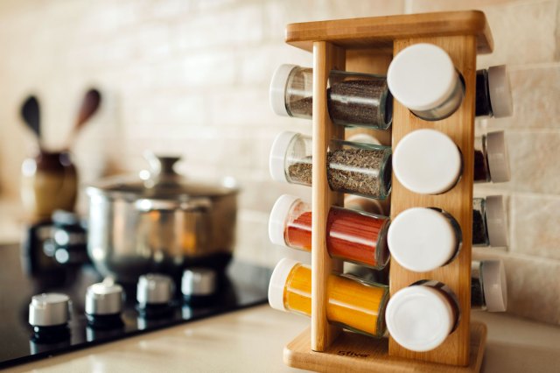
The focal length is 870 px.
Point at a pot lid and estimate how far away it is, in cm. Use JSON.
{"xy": [161, 183], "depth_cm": 110.5}
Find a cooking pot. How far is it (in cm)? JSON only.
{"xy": [159, 222], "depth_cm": 105.0}
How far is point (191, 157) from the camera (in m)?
1.391
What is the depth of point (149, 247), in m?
1.052
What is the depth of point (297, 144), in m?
0.821
